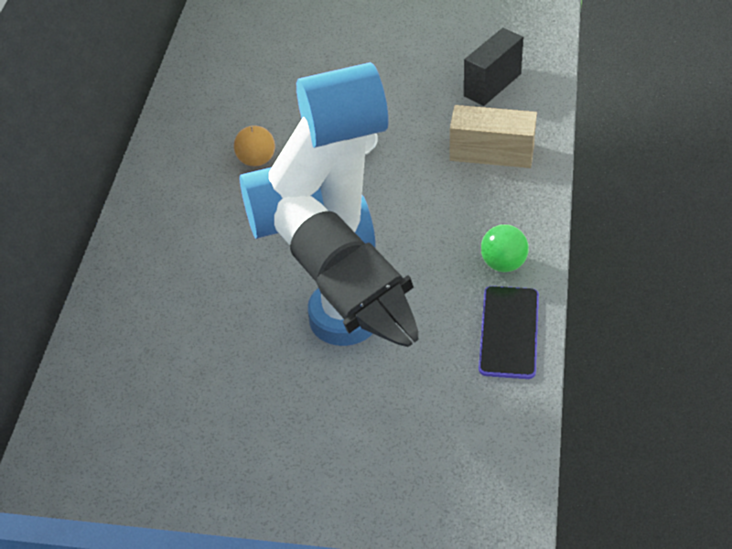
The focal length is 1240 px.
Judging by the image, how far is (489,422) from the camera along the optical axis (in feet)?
5.214

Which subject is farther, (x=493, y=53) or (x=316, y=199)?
(x=493, y=53)

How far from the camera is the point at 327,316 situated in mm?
1675

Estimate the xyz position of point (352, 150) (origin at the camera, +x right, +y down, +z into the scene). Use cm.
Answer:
(-1.5, -13.7, 136.5)

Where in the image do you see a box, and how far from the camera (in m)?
(492,66), 1.965 m

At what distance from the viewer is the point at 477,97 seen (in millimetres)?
2003

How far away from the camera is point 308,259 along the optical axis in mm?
1340

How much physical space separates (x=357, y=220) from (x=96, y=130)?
0.563 m

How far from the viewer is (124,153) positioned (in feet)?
6.466

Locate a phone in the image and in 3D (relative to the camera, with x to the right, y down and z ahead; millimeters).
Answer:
[509,332], at (194, 79, 1677)

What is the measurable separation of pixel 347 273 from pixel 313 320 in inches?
14.31

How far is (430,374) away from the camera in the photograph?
1645mm

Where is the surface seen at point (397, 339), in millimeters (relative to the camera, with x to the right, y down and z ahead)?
(33, 67, 1278)

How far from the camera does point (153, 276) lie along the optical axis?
178.6 centimetres

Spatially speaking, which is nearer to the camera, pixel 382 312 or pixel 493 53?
pixel 382 312

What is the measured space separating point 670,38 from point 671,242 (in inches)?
29.56

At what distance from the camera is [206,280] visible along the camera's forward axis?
177.6 cm

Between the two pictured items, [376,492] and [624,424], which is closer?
[376,492]

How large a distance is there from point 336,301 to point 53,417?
0.519m
